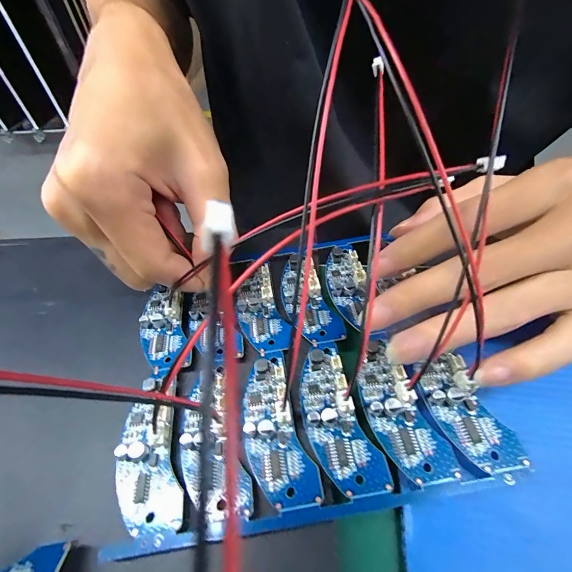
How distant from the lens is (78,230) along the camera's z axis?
132 millimetres

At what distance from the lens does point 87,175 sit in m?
0.111

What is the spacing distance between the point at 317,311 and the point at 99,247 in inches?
4.20

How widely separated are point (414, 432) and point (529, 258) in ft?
0.276

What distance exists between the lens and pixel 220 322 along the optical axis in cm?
16.9

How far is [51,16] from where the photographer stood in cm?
125.8

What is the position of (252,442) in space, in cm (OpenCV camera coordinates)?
(-1.4, 6.4, 12.8)

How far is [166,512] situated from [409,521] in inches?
3.50

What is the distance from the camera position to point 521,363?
0.119 meters

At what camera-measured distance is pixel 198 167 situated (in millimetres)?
140

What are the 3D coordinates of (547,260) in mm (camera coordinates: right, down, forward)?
(104, -10, 126)

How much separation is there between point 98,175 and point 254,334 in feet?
0.313

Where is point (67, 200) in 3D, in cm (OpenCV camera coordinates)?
(-8.6, -3.3, 12.4)

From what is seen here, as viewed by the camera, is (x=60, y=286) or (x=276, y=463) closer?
(x=276, y=463)

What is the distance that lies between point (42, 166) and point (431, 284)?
2.705 metres

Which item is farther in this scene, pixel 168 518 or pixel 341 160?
pixel 341 160

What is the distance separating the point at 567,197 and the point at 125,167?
168mm

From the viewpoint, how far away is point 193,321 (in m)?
0.169

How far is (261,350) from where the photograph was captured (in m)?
0.155

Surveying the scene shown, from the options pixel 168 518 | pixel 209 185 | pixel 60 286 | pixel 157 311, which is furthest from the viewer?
pixel 60 286

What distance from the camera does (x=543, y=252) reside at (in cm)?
12.6

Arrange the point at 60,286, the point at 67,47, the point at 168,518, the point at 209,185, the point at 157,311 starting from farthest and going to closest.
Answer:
the point at 67,47 > the point at 60,286 > the point at 157,311 > the point at 209,185 > the point at 168,518

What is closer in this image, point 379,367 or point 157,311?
point 379,367
